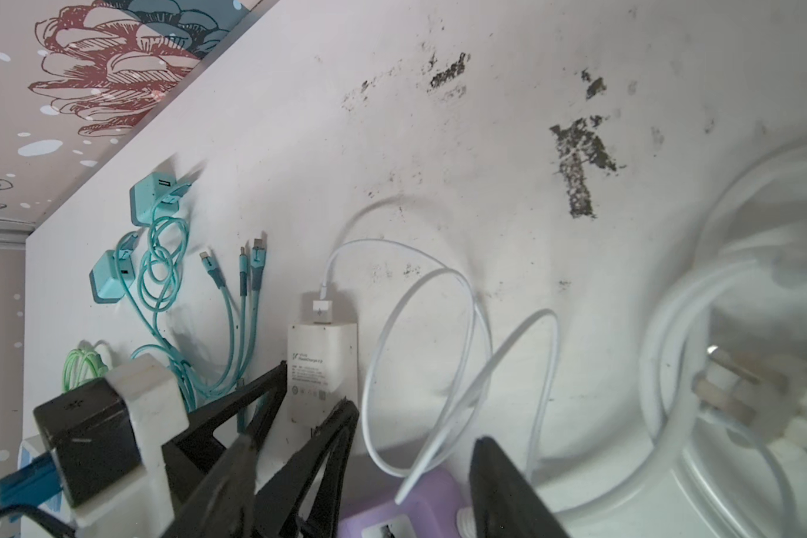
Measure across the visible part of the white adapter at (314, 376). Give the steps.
Physical size ≈ 4.7 cm
Endpoints: (288, 376), (358, 376)
Size in the image = 358 - 288 = 70 px
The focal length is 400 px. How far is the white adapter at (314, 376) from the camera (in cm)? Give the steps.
Depth = focal length × physical size / size in the image = 400 × 4.7 / 70 = 26.9 cm
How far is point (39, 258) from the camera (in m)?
0.633
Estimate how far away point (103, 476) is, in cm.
15.5
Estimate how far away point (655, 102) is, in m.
0.178
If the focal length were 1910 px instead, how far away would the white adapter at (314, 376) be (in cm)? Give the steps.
Depth = focal length × physical size / size in the image = 1910 × 4.7 / 70 = 128.2 cm
